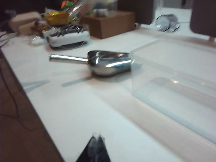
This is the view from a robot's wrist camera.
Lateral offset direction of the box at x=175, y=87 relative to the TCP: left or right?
Right, judging by the image.
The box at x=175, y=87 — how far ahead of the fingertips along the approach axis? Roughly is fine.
10 in ahead.
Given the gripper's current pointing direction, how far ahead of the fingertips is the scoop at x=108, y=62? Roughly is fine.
Roughly 12 in ahead of the tips.
